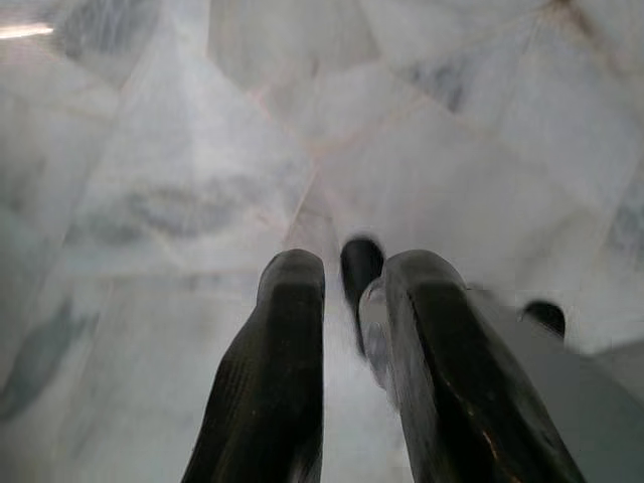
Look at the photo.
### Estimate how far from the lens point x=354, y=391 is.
23.8 inches

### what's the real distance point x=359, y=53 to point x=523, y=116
10.8 inches

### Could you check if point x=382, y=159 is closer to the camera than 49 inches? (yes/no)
yes

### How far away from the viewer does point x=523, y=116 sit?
24.8 inches

